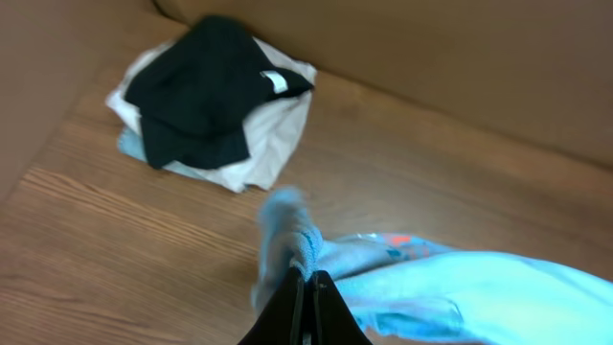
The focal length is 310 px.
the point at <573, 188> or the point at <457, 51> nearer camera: point at <457, 51>
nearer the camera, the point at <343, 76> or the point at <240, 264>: point at <240, 264>
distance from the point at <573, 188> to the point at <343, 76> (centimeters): 50
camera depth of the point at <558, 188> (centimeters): 60
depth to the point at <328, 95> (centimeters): 62
